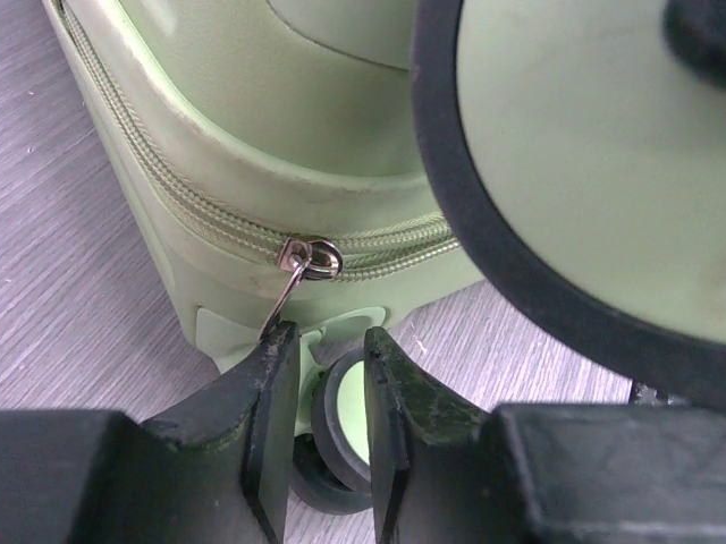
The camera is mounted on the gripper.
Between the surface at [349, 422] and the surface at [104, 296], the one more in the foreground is the surface at [349, 422].
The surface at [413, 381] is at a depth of 9.6 cm.
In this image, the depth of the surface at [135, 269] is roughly 23.2 cm.
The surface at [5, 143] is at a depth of 24.4 cm.
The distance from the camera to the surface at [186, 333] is 18.7 cm.
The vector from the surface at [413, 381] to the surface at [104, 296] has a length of 18.0 cm.
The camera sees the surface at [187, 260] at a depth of 13.0 cm.
